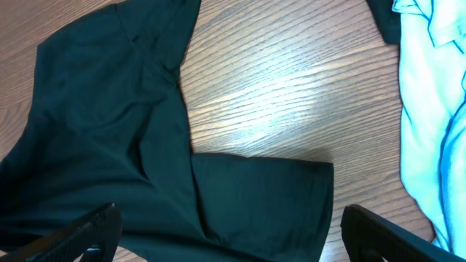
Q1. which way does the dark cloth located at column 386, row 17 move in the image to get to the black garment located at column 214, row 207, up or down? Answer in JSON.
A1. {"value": "down"}

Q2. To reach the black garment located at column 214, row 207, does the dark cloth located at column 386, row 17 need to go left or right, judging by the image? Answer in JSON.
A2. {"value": "left"}

